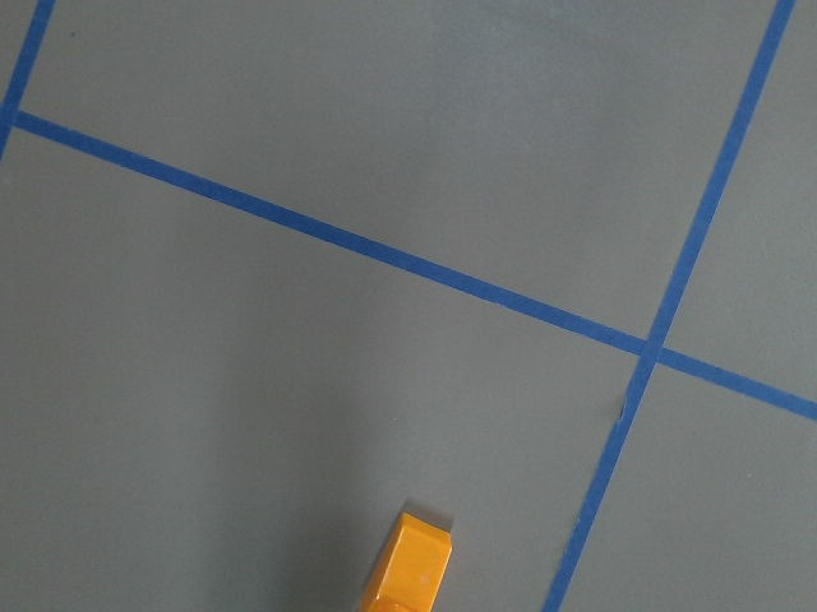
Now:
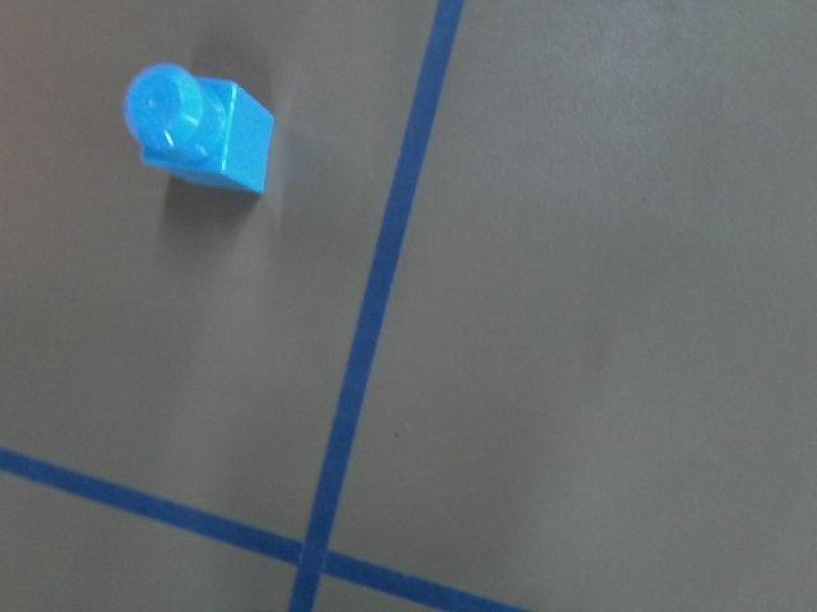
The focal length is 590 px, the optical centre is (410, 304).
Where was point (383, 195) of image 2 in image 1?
out of view
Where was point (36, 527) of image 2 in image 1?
out of view
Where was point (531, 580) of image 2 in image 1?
[154, 140]
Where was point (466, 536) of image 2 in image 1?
[114, 108]
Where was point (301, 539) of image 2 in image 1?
[1, 105]
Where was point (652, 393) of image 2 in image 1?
[244, 21]
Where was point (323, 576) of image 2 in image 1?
[14, 131]
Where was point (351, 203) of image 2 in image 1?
out of view
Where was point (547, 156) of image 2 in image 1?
out of view
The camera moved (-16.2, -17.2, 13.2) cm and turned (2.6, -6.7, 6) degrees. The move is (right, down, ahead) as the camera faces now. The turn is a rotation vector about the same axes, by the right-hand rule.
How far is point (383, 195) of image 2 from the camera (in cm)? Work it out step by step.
In image 1: out of view, so can't triangulate
Estimated depth ≈ 23.5 cm
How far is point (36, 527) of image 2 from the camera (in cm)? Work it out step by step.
In image 1: out of view, so can't triangulate
Estimated depth ≈ 25.2 cm
